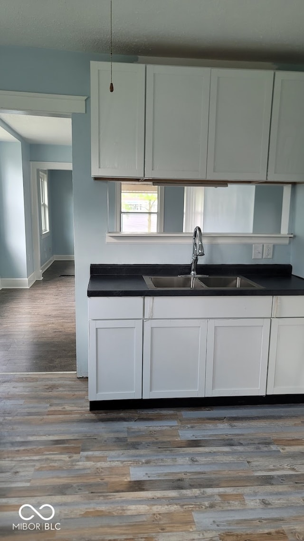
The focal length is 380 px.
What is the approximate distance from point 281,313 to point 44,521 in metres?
1.83

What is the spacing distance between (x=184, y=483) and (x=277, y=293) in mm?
1308

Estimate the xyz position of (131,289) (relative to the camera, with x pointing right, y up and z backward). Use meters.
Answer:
(-0.13, -0.12, -2.46)

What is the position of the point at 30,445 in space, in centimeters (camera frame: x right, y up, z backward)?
(-71, -101, -219)

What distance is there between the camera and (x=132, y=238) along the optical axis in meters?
2.92

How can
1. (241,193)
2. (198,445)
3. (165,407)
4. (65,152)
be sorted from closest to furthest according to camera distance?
(198,445)
(165,407)
(241,193)
(65,152)

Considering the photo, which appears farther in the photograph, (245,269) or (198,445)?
(245,269)

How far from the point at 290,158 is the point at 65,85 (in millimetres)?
1705

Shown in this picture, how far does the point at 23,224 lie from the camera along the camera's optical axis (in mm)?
6078

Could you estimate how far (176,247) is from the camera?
300 cm

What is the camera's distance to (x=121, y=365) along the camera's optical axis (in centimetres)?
252

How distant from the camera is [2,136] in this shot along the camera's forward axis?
534 cm

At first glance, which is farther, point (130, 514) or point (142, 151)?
point (142, 151)

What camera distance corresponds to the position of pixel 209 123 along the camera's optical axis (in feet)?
8.54

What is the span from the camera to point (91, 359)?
2.49m

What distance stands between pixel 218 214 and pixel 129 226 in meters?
1.66

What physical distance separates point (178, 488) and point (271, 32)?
269 centimetres

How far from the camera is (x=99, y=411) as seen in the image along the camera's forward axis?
2.58 metres

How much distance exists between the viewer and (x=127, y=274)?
2967 mm

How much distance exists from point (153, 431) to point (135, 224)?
4328 mm

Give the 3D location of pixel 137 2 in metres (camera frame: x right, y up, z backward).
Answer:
(-0.08, 1.45, -2.05)

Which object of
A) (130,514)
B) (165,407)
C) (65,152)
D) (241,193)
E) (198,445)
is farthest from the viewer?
(65,152)

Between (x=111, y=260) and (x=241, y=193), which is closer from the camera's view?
(x=111, y=260)
